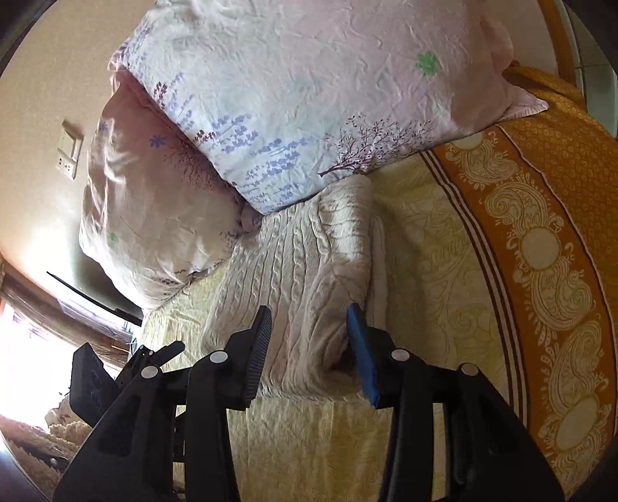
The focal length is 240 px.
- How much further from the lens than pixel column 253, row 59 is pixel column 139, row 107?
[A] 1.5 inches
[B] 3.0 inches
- B
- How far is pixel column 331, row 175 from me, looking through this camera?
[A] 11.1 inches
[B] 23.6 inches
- A
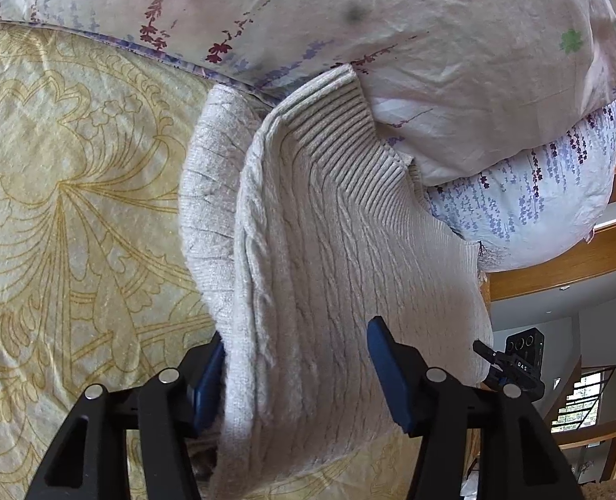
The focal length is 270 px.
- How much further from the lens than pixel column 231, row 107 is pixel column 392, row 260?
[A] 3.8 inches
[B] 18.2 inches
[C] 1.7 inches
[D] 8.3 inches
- A
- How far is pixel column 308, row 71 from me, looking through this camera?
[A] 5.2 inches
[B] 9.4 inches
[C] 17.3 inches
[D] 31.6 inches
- A
